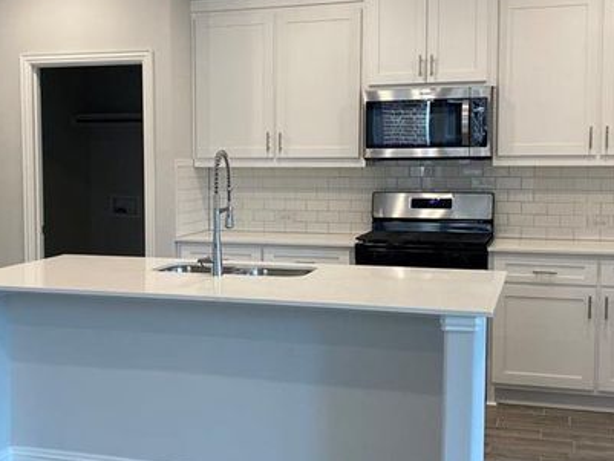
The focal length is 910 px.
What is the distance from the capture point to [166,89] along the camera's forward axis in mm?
5714

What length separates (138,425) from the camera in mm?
3865

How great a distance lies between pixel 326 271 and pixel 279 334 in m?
0.49

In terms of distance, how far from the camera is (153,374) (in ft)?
12.6

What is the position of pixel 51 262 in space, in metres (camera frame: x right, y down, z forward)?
(-1.24, 0.16, 4.35)

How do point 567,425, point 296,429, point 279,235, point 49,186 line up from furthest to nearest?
point 49,186
point 279,235
point 567,425
point 296,429

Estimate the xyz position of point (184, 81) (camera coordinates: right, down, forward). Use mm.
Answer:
(-797, -964, 5886)

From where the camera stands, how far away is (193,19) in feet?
19.6

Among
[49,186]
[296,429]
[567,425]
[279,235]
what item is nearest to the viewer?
[296,429]

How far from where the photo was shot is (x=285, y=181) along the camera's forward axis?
627cm

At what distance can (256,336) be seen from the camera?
3693mm

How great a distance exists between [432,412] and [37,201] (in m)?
3.49

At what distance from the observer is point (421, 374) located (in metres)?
3.51

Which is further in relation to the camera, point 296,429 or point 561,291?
point 561,291

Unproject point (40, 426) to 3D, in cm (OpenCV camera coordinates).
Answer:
(-119, 88, 400)

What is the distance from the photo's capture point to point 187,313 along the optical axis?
377 cm

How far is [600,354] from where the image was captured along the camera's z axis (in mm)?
5243

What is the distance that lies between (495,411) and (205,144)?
8.04 feet

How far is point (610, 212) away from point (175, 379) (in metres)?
3.19

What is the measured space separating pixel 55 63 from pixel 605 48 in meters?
3.38

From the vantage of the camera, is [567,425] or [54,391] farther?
[567,425]

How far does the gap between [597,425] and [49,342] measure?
296 centimetres
